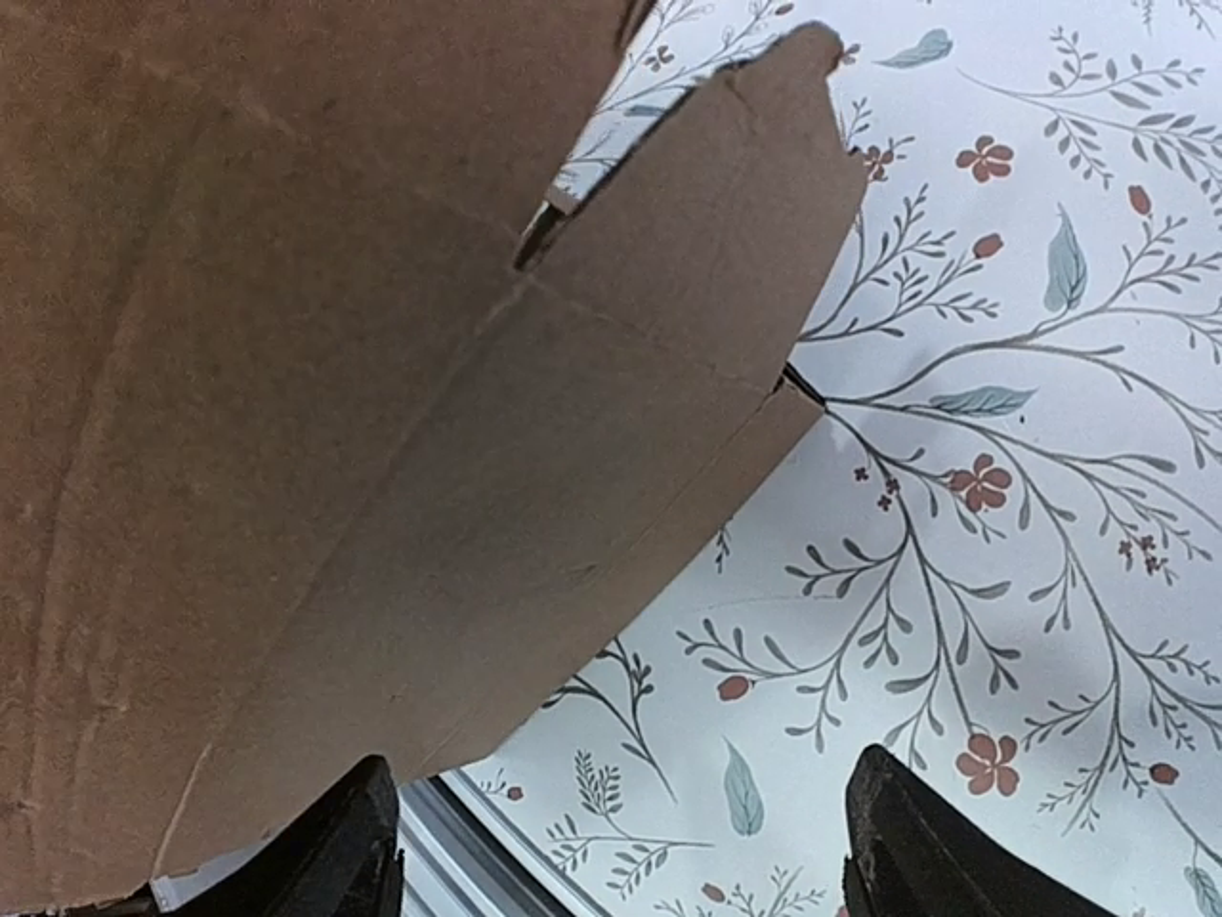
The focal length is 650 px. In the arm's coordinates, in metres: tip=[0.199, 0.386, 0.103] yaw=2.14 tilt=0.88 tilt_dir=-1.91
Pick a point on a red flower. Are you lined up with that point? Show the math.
Red flower: at (986, 759)
Where the gripper would land, going straight down: (821, 697)
Error right in the image ≈ 0.047 m
Error up in the image ≈ -0.018 m
Image right, in the arm's axes = (cos(yaw), sin(yaw)) = (cos(2.14), sin(2.14)) = (-0.539, 0.842)
Image up, in the arm's axes = (-sin(yaw), cos(yaw)) = (-0.842, -0.539)
Move = error right × image right + error up × image up = 0.047 × (-0.539, 0.842) + (-0.018) × (-0.842, -0.539) = (-0.010, 0.049) m
Target = tip + move = (0.199, 0.386) + (-0.010, 0.049) = (0.189, 0.435) m
Length of the move = √((-0.010)² + 0.049²) = 0.050 m
Lined up (within 0.02 m)? 0.050 ≥ 0.02, so no
